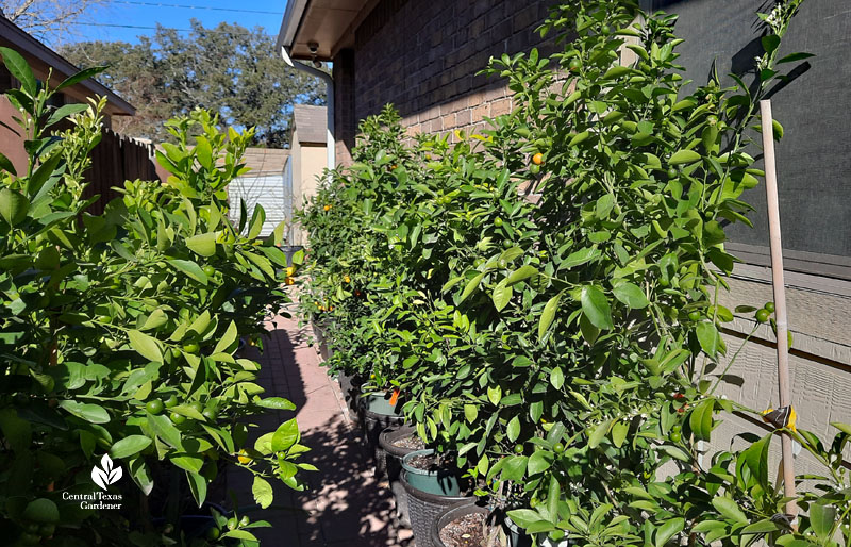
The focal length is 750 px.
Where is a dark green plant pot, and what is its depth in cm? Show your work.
Location: (378, 423)
Edge pixels: (377, 469), (379, 394)
Span in pixels = √((379 − 377)² + (469 − 394)²) = 75 px
Real span ≈ 34.6 cm
Depth = focal length × real span ÷ span in pixels = 750 × 34.6 ÷ 75 = 346.0 cm
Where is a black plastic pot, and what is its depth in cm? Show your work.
Location: (396, 467)
Edge pixels: (391, 428), (402, 524)
Span in pixels = √((402 − 391)² + (524 − 428)²) = 97 px
Real span ≈ 39.3 cm
Depth = focal length × real span ÷ span in pixels = 750 × 39.3 ÷ 97 = 303.9 cm
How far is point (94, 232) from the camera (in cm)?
169.8
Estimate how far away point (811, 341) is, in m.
2.018
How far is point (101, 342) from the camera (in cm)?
176.1
